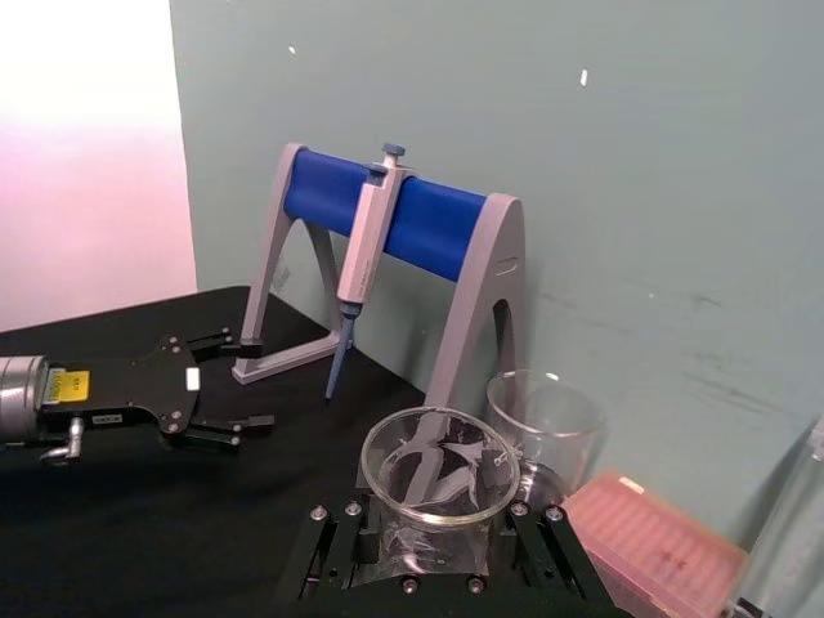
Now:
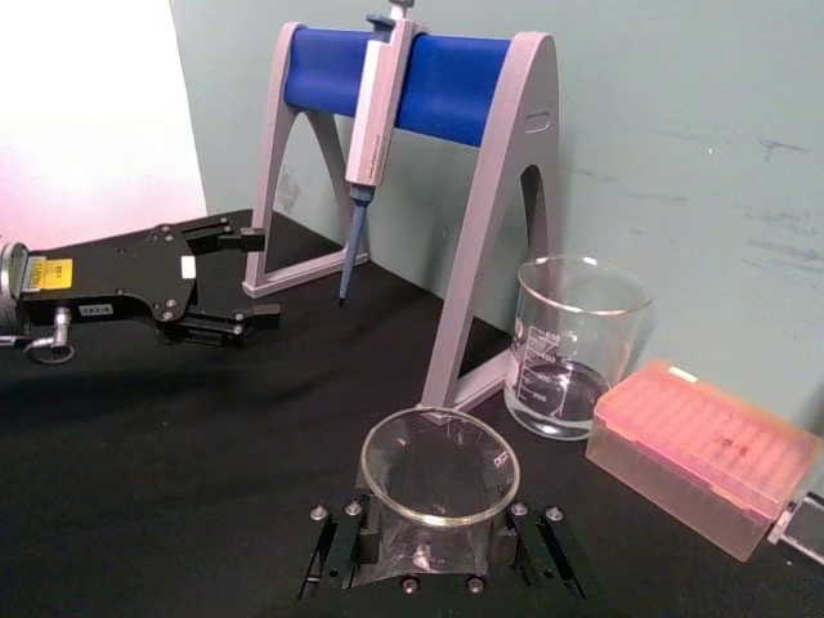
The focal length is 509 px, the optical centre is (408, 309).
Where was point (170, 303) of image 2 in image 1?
[176, 415]
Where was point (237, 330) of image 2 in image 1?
[234, 441]
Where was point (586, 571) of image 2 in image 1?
on the gripper
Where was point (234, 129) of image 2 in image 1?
[231, 210]
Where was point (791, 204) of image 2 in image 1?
[716, 347]
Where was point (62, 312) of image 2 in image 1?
[77, 423]
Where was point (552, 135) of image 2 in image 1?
[520, 274]
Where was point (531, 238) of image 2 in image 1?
[500, 352]
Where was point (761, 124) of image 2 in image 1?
[691, 280]
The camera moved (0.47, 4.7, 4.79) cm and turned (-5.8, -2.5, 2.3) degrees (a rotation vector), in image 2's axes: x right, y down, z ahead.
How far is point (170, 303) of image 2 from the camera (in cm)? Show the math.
In image 1: (176, 415)
Lens distortion: small
Without the rotation = (176, 415) rotated by (5.8, 2.5, -2.3) degrees = (209, 369)
Parallax in y = 369 − 303 = 66 px
Pixels from centre = 369 − 309 = 60 px
Depth = (focal length × move down − pixels from centre × move ahead) ÷ parallax = (509 × 4.7 − 60 × 4.79) ÷ 66 = (2392.3 − 287.4) ÷ 66 = 2104.9 ÷ 66 = 31.9 cm
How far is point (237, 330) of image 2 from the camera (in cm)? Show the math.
In image 1: (234, 441)
Lens distortion: small
Without the rotation = (234, 441) rotated by (5.8, 2.5, -2.3) degrees = (266, 392)
Parallax in y = 392 − 330 = 62 px
Pixels from centre = 392 − 309 = 83 px
Depth = (focal length × move down − pixels from centre × move ahead) ÷ parallax = (509 × 4.7 − 83 × 4.79) ÷ 62 = (2392.3 − 397.57) ÷ 62 = 1994.73 ÷ 62 = 32.2 cm
